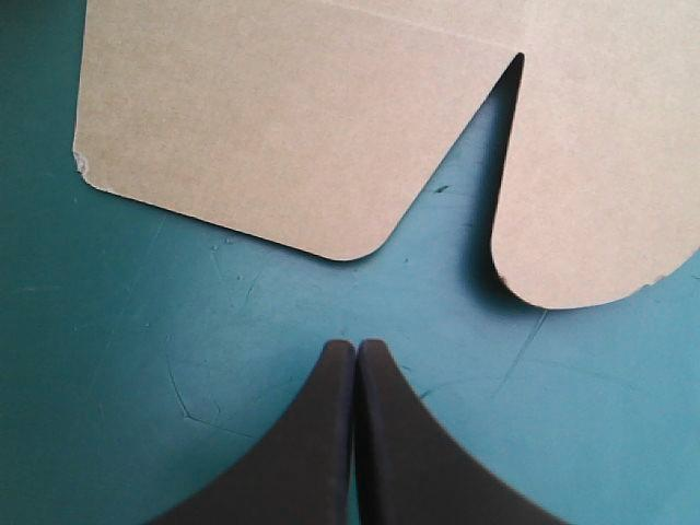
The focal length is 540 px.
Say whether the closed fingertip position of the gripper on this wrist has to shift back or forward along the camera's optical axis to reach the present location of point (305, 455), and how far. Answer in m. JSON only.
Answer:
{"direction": "back", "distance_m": 0.048}

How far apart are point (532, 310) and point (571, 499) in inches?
2.58

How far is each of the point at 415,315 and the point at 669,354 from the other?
0.313 ft

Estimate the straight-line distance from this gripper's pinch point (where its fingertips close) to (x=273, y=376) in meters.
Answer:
0.08

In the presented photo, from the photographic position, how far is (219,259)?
20.0 cm

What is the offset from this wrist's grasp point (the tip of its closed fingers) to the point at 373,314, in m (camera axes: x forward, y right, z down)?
(0.076, 0.008, -0.004)

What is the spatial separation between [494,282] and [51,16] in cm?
20.4

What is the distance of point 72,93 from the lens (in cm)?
21.1

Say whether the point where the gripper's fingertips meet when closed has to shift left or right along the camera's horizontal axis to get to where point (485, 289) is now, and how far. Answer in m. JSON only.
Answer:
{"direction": "right", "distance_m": 0.050}

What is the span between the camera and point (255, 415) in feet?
0.62

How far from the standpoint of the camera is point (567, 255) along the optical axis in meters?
0.19

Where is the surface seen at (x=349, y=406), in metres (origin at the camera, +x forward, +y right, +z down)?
(0.093, 0.000, 0.029)

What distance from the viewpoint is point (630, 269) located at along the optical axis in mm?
189

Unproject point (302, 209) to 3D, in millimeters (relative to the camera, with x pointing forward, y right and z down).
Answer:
(201, -17, -10)

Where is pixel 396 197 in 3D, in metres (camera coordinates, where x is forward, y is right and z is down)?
(0.199, 0.018, -0.015)

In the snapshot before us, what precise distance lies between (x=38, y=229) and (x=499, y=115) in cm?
17.9

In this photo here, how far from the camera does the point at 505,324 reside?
0.20 meters

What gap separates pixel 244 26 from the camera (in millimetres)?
203

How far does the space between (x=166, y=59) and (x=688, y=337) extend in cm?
22.2

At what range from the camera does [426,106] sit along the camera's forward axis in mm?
197

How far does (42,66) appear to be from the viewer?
213 millimetres

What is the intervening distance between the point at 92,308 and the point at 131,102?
78 mm
